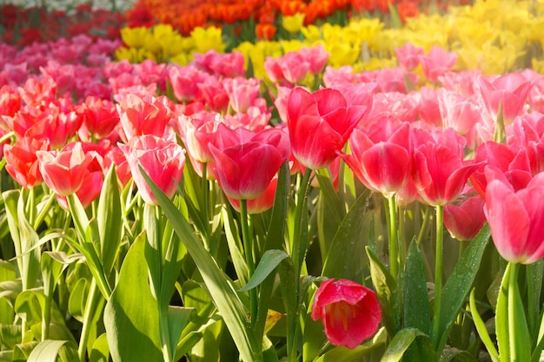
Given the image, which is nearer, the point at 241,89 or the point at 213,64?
the point at 241,89

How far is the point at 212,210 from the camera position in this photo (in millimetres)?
1141

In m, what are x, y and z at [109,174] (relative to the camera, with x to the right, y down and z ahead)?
(-0.22, -0.01, 0.94)

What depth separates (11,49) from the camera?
144 inches

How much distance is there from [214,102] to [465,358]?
106cm

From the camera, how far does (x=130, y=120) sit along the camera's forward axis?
1.03 meters

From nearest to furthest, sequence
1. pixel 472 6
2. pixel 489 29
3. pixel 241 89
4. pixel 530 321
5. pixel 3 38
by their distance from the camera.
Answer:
pixel 530 321 → pixel 241 89 → pixel 489 29 → pixel 472 6 → pixel 3 38

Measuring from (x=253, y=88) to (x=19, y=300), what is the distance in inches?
31.7

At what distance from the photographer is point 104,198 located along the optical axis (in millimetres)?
939

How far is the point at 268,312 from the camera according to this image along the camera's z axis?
2.86 ft

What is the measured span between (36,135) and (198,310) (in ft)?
1.37

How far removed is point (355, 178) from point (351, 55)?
4.92ft

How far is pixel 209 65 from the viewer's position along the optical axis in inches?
99.7

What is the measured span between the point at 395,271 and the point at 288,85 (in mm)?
1491

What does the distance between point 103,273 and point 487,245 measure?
536mm

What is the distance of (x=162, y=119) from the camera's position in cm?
104

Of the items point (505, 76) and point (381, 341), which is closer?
point (381, 341)

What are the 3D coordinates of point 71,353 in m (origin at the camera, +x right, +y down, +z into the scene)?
(-0.30, 0.26, 1.02)

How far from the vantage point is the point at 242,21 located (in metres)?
4.62

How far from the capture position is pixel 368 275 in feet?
3.51

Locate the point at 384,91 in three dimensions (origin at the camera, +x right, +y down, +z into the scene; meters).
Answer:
(0.31, -0.24, 1.85)

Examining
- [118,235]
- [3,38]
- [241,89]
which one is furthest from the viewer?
[3,38]

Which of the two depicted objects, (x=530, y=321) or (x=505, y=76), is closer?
(x=530, y=321)
